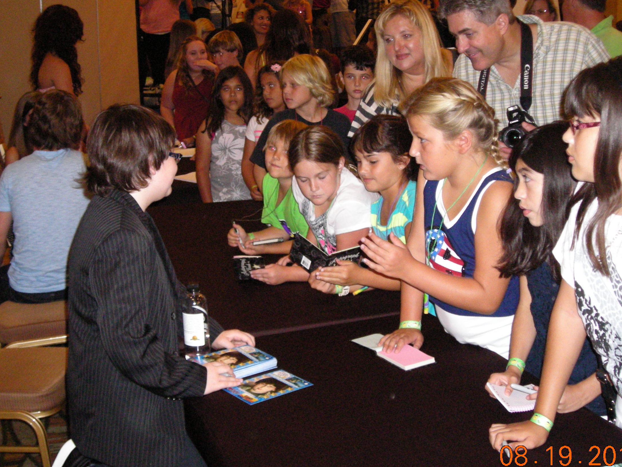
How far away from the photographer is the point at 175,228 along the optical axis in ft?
10.4

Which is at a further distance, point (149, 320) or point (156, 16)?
point (156, 16)

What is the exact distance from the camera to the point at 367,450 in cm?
132

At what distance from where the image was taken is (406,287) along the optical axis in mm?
1921

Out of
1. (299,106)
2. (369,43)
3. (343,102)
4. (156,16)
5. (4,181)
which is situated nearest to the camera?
(4,181)

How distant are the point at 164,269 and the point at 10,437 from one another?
69.5 inches

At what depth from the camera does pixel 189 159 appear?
4.84 m

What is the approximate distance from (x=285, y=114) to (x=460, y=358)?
2328 mm

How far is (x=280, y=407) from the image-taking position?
4.94 ft

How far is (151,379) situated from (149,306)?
0.59ft

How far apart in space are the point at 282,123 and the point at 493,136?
142cm

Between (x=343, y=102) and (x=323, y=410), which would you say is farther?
(x=343, y=102)

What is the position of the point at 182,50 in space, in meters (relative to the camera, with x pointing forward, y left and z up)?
(5.07, 1.04, 1.49)

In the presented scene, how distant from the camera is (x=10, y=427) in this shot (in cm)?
294

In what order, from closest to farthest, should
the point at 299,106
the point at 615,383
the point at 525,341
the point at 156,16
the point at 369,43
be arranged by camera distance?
the point at 615,383
the point at 525,341
the point at 299,106
the point at 369,43
the point at 156,16

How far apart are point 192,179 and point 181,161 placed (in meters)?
0.44

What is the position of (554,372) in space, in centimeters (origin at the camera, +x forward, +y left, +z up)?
(146, -56, -32)

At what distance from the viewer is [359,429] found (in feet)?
4.60

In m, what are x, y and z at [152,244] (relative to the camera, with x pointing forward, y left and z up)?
(1.57, 0.39, -0.03)

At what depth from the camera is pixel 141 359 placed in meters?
1.48

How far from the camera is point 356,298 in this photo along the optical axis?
2.25 meters

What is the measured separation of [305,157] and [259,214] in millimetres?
947
